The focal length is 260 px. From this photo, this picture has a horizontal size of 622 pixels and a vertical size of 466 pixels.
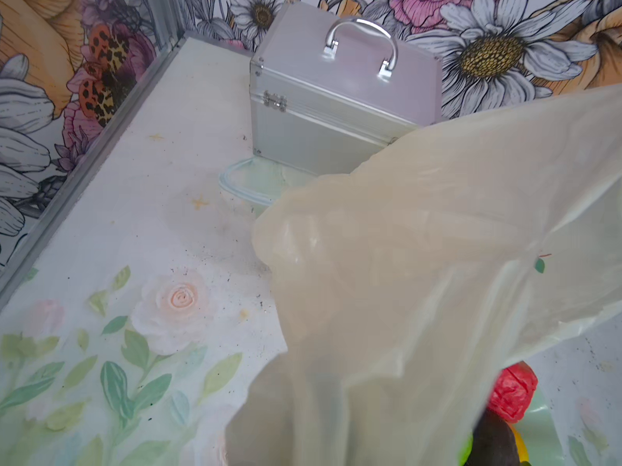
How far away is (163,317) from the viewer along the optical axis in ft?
1.120

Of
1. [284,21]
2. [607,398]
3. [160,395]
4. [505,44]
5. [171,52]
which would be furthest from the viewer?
[171,52]

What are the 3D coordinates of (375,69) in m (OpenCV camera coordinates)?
(0.089, -0.210, 0.349)

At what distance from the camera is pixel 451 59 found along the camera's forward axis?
0.501 meters

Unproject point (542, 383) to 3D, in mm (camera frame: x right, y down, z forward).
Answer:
(352, 214, 391)

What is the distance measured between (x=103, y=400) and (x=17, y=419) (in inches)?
2.93

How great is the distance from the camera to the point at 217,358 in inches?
13.16

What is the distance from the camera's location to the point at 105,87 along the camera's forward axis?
1.493 feet

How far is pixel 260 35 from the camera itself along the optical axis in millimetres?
549

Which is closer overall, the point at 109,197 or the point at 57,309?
the point at 57,309

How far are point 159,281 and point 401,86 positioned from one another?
16.05 inches

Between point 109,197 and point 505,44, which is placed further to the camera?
point 505,44

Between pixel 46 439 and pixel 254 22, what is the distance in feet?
2.192

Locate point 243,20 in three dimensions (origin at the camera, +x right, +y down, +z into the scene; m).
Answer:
(-0.138, -0.410, 0.533)

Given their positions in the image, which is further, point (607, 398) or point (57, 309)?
point (607, 398)

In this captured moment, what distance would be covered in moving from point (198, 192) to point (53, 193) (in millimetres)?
219

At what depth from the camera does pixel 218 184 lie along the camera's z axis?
424 mm

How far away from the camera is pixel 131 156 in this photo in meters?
0.417

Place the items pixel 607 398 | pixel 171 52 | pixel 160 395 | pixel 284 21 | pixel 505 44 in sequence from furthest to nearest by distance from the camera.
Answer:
pixel 171 52 → pixel 505 44 → pixel 607 398 → pixel 284 21 → pixel 160 395

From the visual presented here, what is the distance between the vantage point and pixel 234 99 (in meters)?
0.497

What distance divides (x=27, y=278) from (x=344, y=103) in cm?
43.8

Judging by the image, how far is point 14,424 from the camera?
0.284 metres

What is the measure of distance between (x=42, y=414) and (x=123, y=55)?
1.684ft
